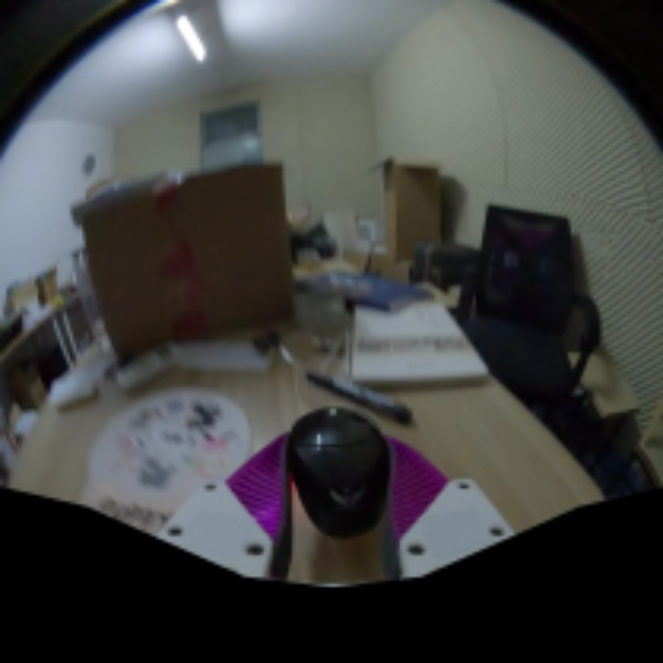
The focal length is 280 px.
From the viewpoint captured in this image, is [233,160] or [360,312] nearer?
[360,312]

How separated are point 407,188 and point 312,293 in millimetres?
1725

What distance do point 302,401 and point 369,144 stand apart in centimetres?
395.5

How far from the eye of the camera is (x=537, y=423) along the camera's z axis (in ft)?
0.758

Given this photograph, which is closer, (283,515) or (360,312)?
(283,515)

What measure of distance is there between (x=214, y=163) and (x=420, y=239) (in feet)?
9.515

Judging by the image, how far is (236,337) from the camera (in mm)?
500

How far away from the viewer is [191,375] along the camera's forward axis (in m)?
0.392

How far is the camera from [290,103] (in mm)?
2764

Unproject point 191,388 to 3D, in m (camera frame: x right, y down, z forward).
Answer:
(-0.201, 0.081, 0.358)

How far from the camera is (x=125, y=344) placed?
455 millimetres

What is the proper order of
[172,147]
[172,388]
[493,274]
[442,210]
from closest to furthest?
1. [172,388]
2. [493,274]
3. [442,210]
4. [172,147]

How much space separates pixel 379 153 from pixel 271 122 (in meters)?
1.535

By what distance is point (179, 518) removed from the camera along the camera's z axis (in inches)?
2.60

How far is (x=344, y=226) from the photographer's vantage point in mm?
3171

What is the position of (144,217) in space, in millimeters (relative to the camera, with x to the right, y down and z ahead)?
(-336, -206, 380)

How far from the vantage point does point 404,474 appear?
0.342ft

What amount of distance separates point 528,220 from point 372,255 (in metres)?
1.553

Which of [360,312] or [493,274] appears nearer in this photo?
[360,312]

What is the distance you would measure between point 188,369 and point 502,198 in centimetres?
183.8

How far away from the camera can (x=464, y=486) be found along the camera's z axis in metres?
0.089

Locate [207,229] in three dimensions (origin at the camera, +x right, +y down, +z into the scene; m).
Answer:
(-0.219, -0.180, 0.434)

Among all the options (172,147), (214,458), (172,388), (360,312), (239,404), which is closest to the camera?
(214,458)
